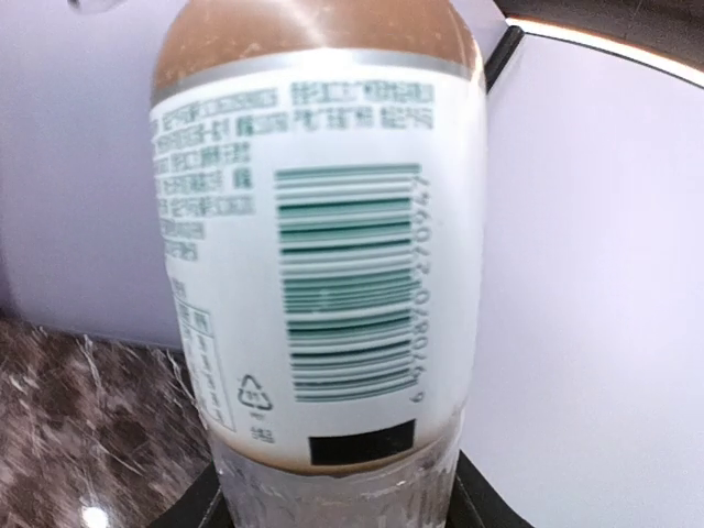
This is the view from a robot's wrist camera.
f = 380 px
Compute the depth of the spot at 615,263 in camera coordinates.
~48.7 centimeters.
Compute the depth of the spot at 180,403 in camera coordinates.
~56.6 centimeters.
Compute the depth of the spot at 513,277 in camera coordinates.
~61.8 centimeters.
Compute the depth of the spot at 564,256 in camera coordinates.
~55.5 centimeters.
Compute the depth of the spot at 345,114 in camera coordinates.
~4.1 centimeters.
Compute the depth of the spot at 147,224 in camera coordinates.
~55.9 centimeters.
